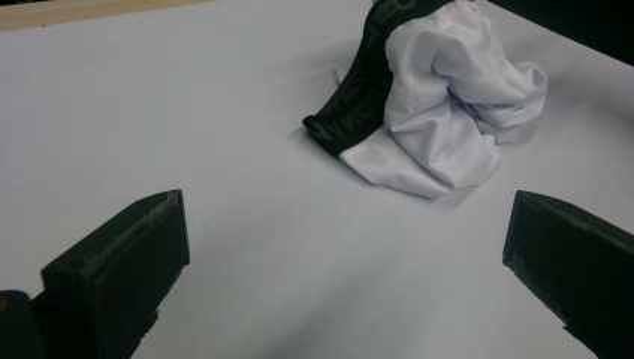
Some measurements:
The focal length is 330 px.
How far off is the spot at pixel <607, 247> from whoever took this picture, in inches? 2.5in
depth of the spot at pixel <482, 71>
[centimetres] 21.7cm
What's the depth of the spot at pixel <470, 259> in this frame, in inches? 7.9in
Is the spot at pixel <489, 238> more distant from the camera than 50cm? no
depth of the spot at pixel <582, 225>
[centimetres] 6.8cm
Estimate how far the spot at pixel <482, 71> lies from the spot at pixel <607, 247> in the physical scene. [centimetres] 18.4cm
